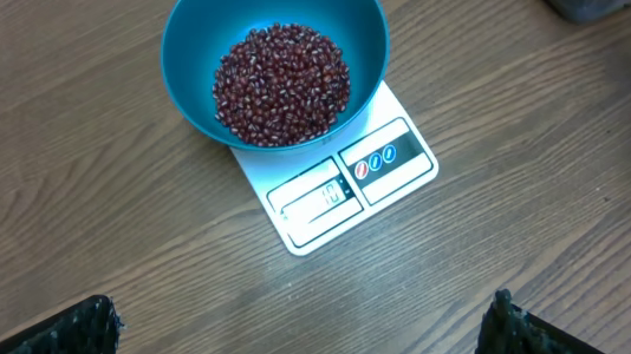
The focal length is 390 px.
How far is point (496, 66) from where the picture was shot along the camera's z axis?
38.2 cm

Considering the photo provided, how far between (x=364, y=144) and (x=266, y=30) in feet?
0.451

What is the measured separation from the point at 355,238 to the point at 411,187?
0.068m

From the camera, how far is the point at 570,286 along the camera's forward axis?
1.071ft

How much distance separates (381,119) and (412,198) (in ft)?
0.252

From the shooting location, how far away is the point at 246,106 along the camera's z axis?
0.321 meters

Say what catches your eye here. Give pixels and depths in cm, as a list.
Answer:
- scale (379, 163): 34.1 cm

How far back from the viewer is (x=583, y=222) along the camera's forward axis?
0.340 meters

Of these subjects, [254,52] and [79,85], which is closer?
[254,52]

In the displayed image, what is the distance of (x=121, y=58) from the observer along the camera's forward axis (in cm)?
39.9

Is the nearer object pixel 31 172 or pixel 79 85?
pixel 31 172

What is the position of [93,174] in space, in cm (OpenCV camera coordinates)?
(-21.6, -0.3, 36.6)

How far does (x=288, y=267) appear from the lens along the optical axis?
1.106 ft

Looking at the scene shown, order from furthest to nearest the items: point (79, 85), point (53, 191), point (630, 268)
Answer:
1. point (79, 85)
2. point (53, 191)
3. point (630, 268)

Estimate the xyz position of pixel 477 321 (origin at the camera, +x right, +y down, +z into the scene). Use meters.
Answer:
(0.135, 0.121, 0.321)

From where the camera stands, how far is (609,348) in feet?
1.027

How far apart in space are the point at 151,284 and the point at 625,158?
0.443m

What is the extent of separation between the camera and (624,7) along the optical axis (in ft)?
1.293
